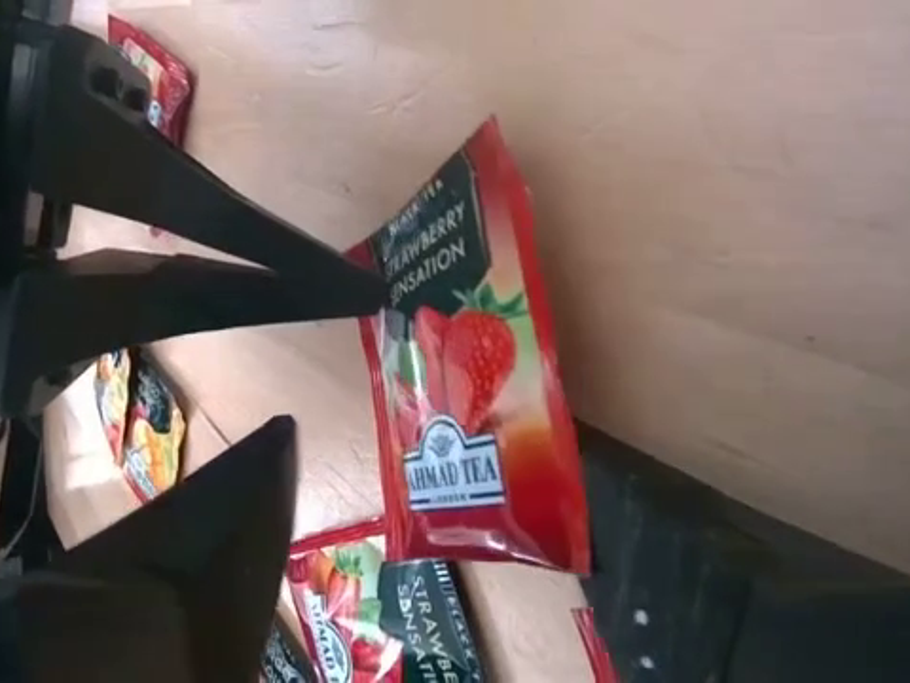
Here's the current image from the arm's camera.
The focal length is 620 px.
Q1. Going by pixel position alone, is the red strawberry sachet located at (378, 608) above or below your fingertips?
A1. Below.

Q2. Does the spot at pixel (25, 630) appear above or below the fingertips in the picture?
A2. Below.

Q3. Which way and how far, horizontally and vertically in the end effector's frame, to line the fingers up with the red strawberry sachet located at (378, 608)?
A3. 1.1 centimetres to the left, 5.9 centimetres down.

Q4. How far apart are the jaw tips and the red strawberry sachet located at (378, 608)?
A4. 6.3 centimetres.

